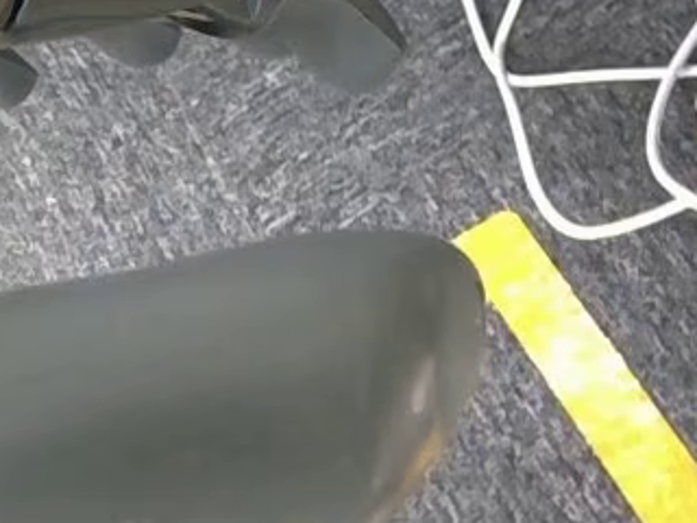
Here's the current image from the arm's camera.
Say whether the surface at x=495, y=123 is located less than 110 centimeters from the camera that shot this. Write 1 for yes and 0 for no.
1
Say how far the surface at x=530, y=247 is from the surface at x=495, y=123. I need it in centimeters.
roughly 9.1 centimeters
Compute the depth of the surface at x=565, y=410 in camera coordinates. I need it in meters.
roughly 0.627 meters
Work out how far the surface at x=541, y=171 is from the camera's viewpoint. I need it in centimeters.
roughly 66.6 centimeters
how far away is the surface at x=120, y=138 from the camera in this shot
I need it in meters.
roughly 0.763 meters
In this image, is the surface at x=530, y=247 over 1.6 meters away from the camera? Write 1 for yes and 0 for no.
0
